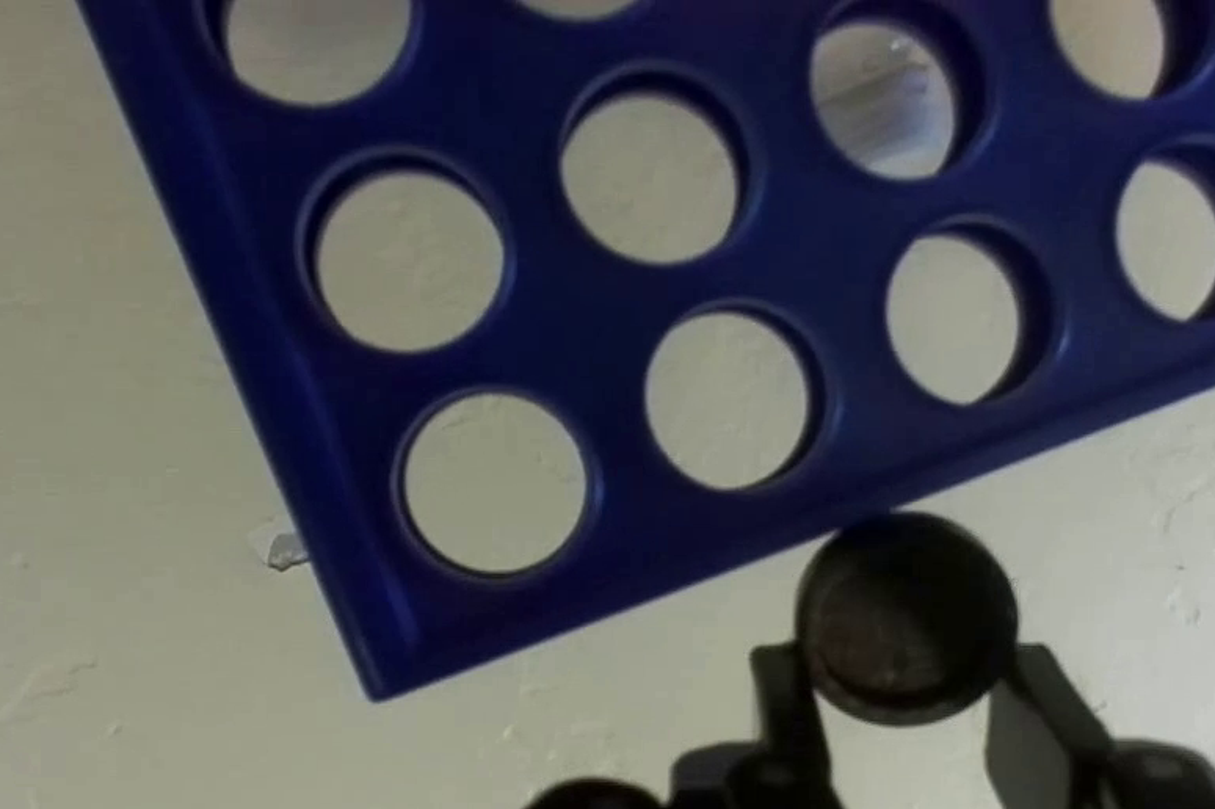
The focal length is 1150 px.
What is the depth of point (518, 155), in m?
0.150
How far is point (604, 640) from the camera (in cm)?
31.7
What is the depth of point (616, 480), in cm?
15.6
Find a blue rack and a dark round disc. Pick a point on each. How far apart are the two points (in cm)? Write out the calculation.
Blue rack: pixel (474, 112), depth ≈ 14.9 cm
Dark round disc: pixel (905, 593), depth ≈ 16.7 cm
Gap in the image plane ≈ 8.6 cm
Depth gap = 16.7 − 14.9 = 1.8 cm
Straight-line distance = √(gap in the image plane² + depth gap²) = √(8.6² + 1.8²) = 8.8 cm
